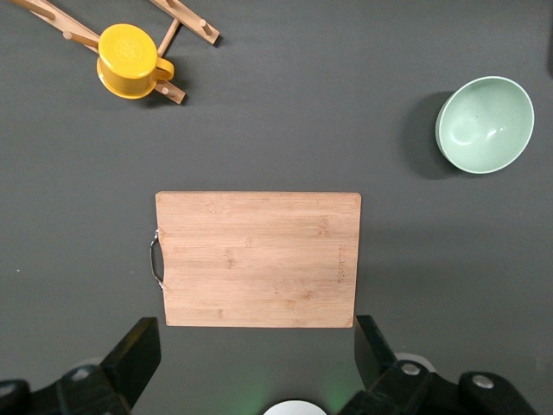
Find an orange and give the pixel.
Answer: not in view
What is the distance between pixel (269, 86) and pixel (178, 44), measured point to point, in cm? No need to be exact.
Answer: 15 centimetres
Which one is closer to the lens, the yellow cup or pixel (339, 41), in this image?
Answer: the yellow cup
So how far away from us is the wooden cutting board located at (259, 257) in this picture, in cm? No need to be exact.
Answer: 56 centimetres
